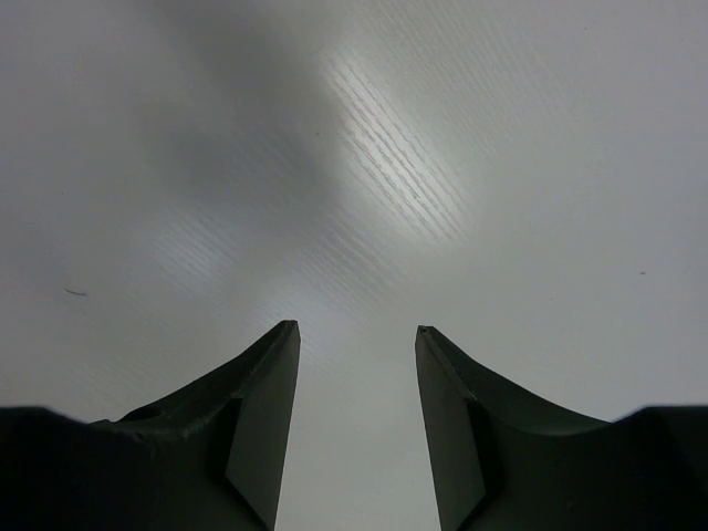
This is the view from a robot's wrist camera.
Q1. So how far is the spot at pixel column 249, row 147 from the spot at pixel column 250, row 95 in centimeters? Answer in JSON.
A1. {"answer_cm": 2.5}

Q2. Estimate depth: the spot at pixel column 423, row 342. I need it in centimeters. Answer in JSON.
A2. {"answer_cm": 13.3}

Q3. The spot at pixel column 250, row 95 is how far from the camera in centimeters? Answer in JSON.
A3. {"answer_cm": 20.9}

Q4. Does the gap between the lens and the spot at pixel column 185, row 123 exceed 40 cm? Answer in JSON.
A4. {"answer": false}

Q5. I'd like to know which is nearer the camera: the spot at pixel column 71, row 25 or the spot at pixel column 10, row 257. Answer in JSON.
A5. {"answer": "spot at pixel column 71, row 25"}

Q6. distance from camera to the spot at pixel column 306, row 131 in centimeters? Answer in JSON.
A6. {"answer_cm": 21.9}

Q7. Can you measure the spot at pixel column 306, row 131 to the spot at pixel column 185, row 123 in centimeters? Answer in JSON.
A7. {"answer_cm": 5.9}

